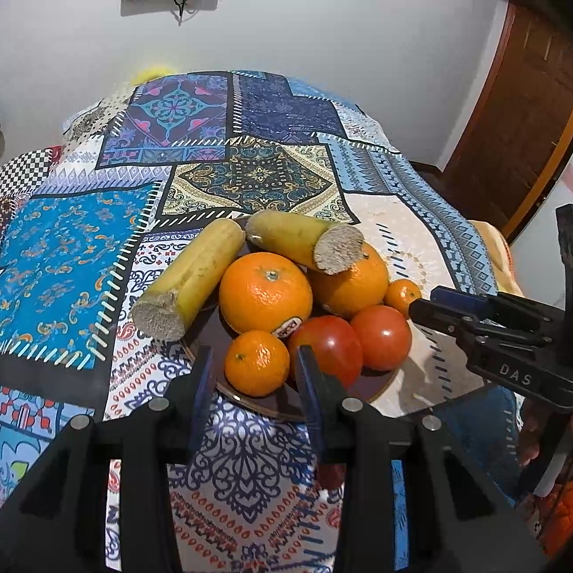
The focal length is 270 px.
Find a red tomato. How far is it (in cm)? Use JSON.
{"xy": [328, 348], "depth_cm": 14.4}
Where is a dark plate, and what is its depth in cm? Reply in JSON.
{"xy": [279, 406], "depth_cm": 14.9}
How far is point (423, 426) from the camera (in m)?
0.06
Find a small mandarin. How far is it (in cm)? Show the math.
Position in the image: (256, 362)
Endpoints: (246, 395), (269, 333)
Size in pixels = sqrt((269 - 246)^2 + (395 - 333)^2) = 66 px
Physical size ≈ 3.7 cm
Depth = focal length * physical size / size in pixels = 270 * 3.7 / 66 = 15.1 cm
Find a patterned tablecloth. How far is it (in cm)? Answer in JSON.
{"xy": [50, 265], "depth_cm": 20.6}
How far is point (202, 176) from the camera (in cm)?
33.5
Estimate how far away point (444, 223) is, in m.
0.29
